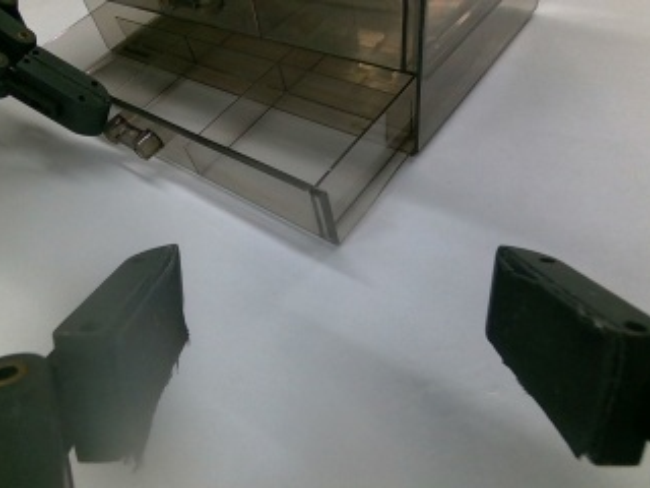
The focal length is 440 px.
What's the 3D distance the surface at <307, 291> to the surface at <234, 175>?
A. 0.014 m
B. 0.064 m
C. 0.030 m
B.
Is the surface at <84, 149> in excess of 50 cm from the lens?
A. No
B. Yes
A.
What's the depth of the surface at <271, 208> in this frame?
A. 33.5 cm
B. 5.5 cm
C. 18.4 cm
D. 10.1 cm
C.
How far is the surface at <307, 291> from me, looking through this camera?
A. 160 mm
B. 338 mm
A.
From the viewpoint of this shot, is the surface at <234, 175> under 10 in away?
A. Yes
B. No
A.
